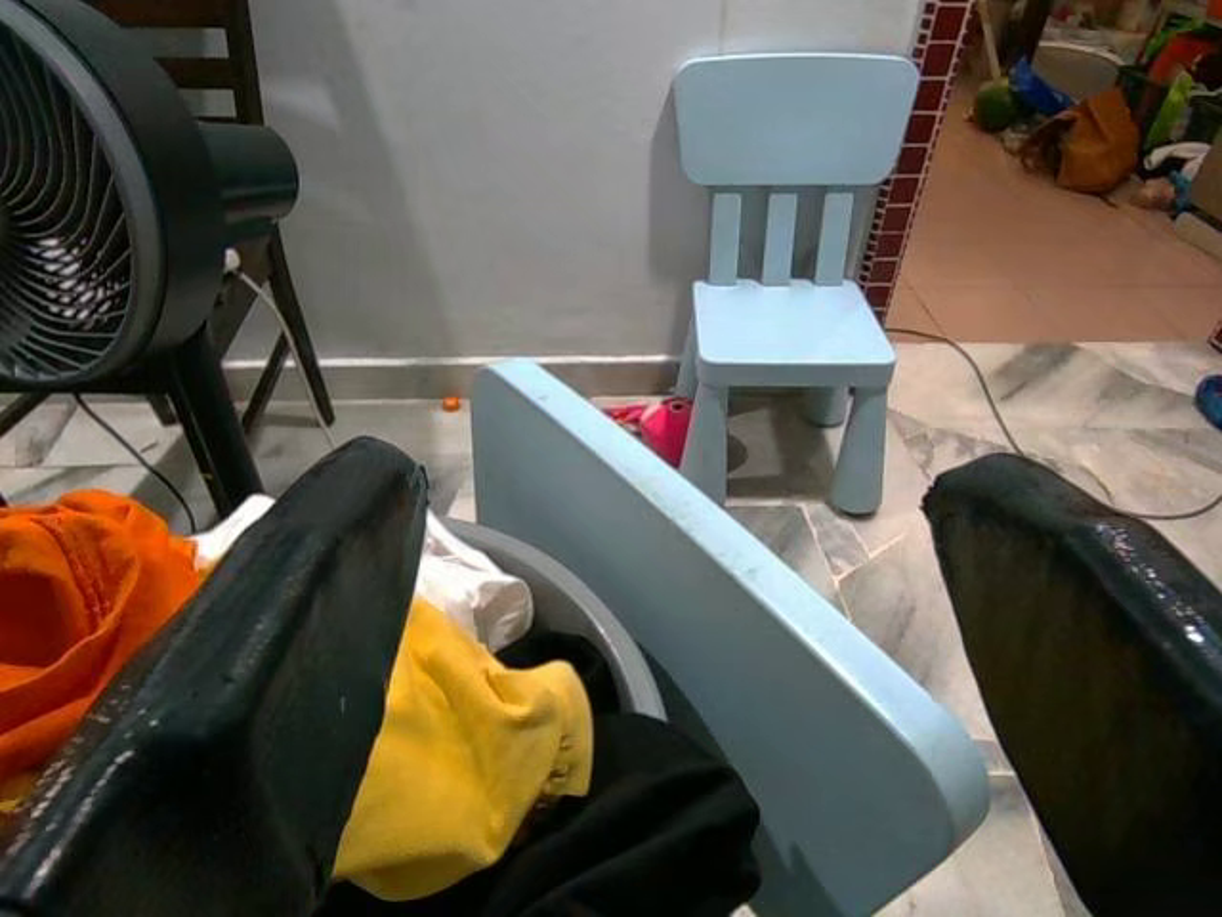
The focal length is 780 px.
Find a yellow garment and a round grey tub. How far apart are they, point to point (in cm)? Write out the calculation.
Yellow garment: pixel (485, 740), depth: about 27.7 cm
Round grey tub: pixel (566, 606), depth: about 42.7 cm
Difference across the image: about 2.7 cm
Depth difference = 42.7 - 27.7 = 15.0 cm
Total distance = sqrt(difference across the image^2 + depth difference^2) = sqrt(2.7^2 + 15.0^2) = 15.2 cm
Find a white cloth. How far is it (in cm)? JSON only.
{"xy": [461, 581], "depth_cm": 37.6}
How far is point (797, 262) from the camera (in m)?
1.359
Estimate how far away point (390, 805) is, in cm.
24.9
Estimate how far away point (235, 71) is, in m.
1.101
